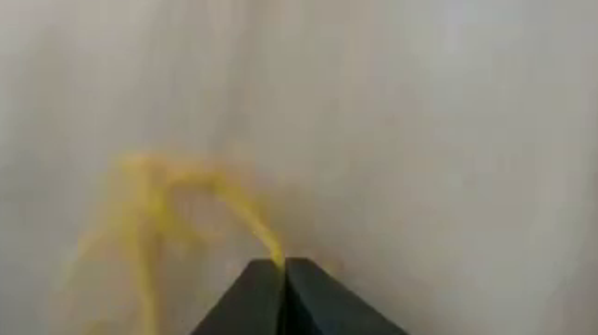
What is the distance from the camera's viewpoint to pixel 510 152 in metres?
0.12

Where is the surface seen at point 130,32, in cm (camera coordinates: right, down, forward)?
(-3.6, -2.9, 12.6)

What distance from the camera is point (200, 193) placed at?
0.12 meters

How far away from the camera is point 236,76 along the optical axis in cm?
12.4

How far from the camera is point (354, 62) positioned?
0.405 ft

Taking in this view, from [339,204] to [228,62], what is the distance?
3.7cm

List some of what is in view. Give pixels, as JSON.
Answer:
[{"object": "yellow band", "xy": [143, 247]}]

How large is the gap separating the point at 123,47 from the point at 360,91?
0.166 ft

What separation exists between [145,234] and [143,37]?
4.2 centimetres

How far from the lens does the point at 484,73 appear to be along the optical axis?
12.2cm

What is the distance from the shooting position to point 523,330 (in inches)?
4.57

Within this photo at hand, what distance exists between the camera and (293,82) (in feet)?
0.40

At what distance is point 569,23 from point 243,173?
7.0 centimetres

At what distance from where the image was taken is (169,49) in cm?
12.5

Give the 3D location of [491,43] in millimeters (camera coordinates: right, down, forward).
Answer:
(37, -24, 123)
